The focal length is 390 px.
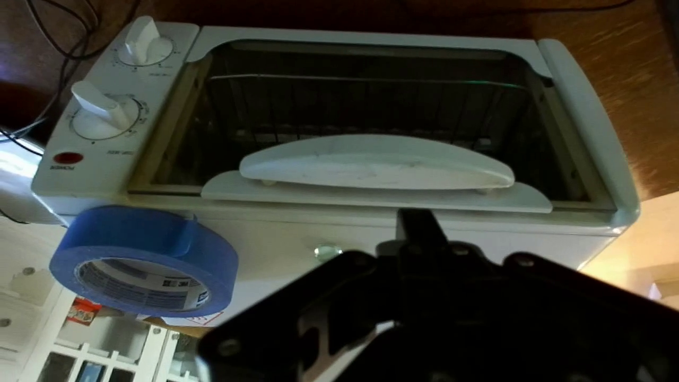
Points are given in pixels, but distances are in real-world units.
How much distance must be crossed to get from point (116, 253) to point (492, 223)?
8.24 inches

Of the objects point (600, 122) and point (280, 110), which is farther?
point (280, 110)

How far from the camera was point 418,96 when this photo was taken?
326 mm

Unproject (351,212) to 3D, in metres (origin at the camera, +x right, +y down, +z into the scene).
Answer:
(0.005, 0.011, 0.222)

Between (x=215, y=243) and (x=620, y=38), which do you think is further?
(x=620, y=38)

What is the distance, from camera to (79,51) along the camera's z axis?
369 mm

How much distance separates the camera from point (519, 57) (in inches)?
12.22

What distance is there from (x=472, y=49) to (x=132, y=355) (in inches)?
79.78

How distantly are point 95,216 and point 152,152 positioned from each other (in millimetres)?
50

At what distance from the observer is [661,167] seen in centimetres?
47.9

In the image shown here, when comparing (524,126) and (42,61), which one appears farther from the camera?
(42,61)

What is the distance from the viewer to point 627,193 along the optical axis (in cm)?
22.4

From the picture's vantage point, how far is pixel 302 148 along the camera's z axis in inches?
7.84

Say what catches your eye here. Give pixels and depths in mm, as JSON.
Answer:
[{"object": "white oven", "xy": [365, 159], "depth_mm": 191}]

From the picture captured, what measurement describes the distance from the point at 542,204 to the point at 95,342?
2.024m

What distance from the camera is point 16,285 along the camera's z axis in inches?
57.28

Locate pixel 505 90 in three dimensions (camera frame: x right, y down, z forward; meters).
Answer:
(0.130, -0.081, 0.310)

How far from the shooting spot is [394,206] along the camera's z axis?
0.215m
